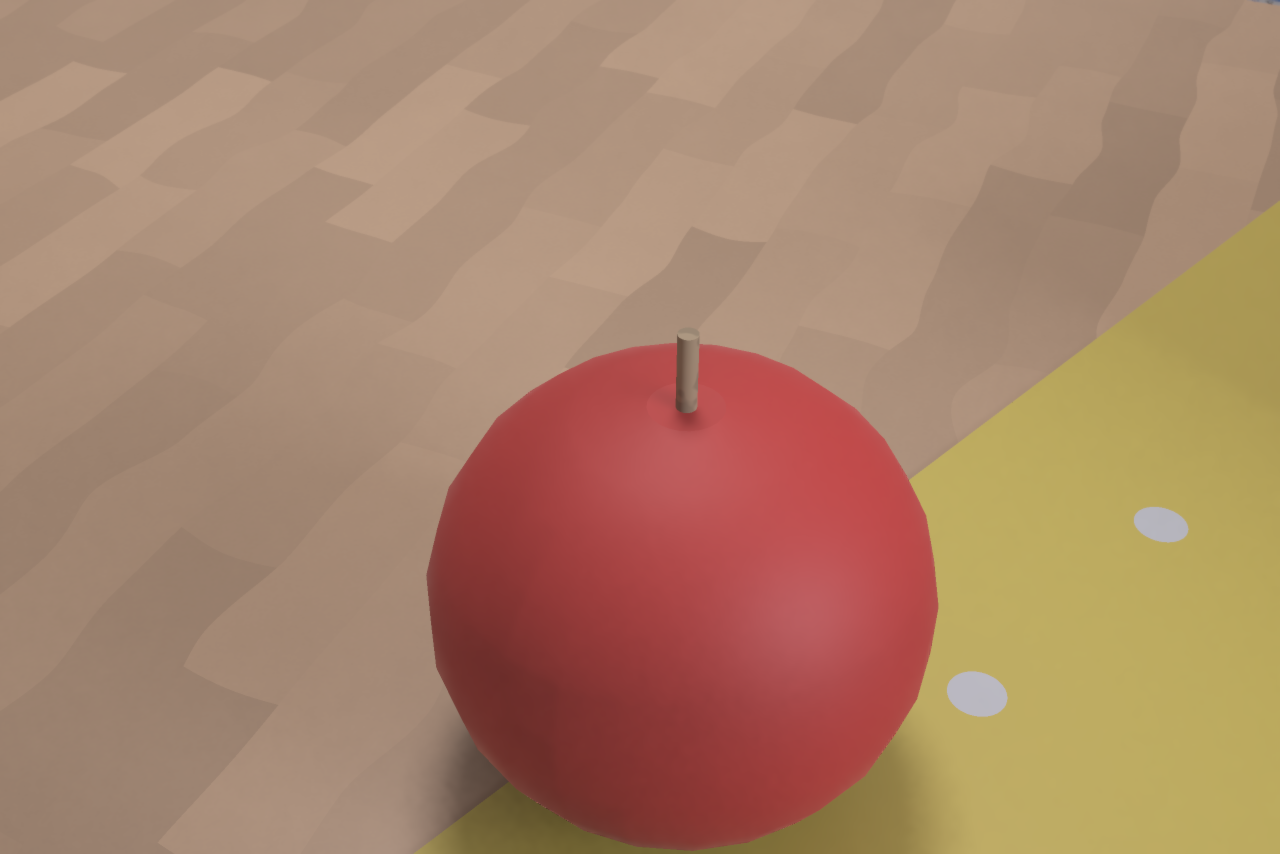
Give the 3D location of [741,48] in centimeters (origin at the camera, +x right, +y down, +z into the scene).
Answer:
(2.6, -9.7, 38.9)

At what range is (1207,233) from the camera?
12.55 inches

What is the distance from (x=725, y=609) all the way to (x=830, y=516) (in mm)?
17

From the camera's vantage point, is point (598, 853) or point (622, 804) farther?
point (598, 853)

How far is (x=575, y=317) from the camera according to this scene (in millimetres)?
293

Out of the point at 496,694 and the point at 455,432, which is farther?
the point at 455,432

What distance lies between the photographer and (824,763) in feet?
0.562

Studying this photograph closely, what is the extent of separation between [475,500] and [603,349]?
111 mm

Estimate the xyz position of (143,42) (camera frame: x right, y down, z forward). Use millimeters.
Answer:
(-128, -99, 391)

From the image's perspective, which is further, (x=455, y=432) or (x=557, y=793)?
(x=455, y=432)

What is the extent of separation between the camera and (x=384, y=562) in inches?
9.44

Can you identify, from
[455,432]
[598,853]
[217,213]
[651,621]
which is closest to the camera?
[651,621]

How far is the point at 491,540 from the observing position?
0.563 ft

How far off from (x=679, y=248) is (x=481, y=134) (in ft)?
0.220

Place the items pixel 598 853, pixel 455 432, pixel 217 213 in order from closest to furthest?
pixel 598 853
pixel 455 432
pixel 217 213

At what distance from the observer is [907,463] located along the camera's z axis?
0.851 ft

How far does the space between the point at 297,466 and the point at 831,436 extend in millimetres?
115

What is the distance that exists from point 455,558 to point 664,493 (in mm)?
28

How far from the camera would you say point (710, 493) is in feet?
0.543

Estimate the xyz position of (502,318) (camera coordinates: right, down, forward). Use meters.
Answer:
(-0.027, -0.021, 0.293)

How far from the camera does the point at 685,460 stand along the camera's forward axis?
0.552 ft

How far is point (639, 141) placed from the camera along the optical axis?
35.0 cm

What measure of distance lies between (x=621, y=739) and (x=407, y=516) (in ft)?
0.304
